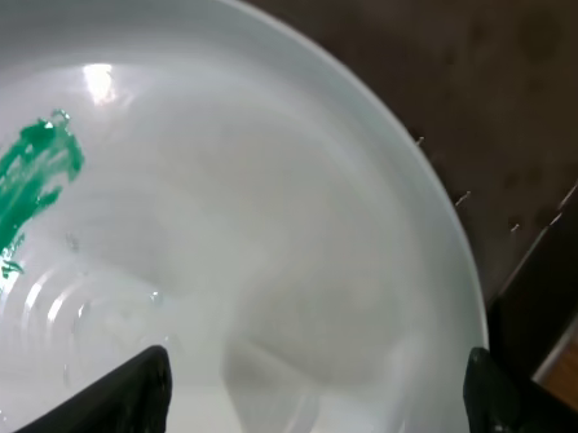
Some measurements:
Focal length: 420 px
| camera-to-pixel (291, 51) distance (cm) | 10.3 |
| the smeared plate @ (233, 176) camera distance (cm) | 11.0 |
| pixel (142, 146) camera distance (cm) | 11.0 |
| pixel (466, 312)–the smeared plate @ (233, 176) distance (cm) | 7.2 |
